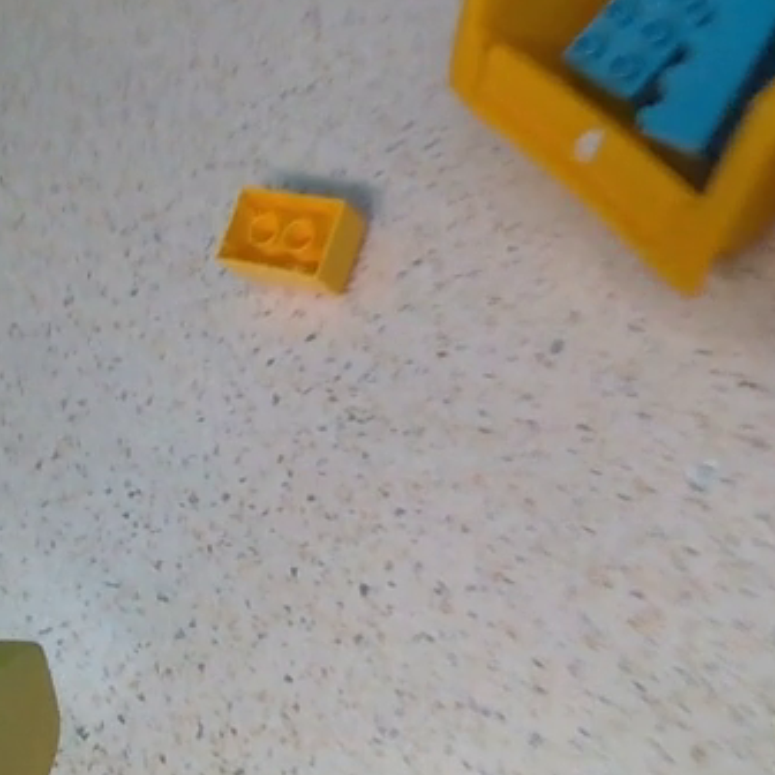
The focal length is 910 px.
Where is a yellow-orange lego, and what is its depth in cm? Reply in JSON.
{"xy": [289, 238], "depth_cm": 33.8}
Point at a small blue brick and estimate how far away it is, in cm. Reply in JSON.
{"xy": [637, 31], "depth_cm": 30.6}
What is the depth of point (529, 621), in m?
0.283
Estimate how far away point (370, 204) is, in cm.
35.4
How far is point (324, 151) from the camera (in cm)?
37.1
